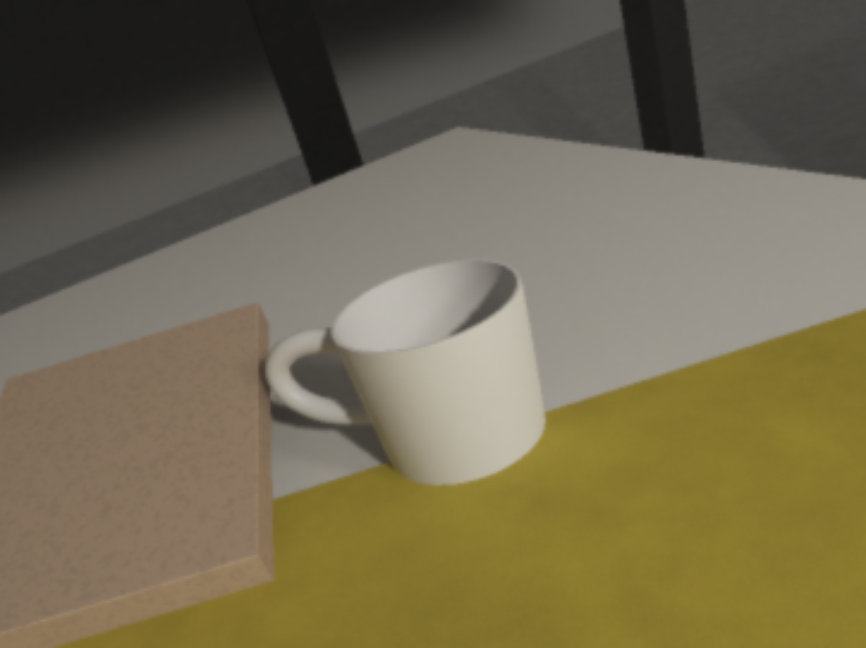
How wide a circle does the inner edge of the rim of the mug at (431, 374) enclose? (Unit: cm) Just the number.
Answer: 6.9
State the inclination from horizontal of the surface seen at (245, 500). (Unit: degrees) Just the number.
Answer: 12
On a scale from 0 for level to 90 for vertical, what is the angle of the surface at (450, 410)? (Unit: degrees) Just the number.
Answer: 86
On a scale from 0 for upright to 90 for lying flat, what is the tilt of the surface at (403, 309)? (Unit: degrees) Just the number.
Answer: 3
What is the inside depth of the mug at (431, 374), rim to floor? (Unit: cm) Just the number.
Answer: 5.3
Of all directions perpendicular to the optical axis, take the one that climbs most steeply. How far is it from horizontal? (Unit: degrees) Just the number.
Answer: 66
